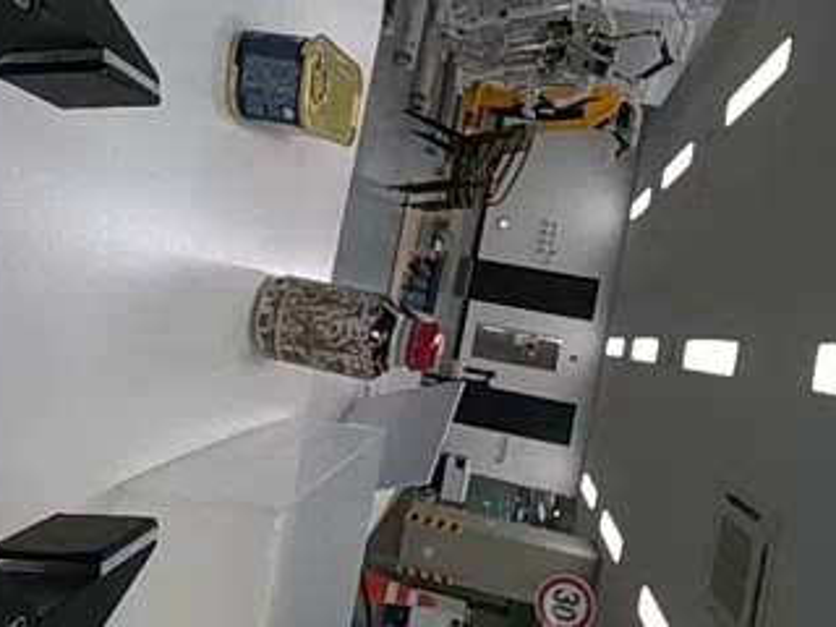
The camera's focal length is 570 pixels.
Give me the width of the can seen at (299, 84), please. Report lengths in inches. Just about 1.9 inches.
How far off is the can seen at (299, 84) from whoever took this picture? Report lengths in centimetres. 31.5 centimetres.
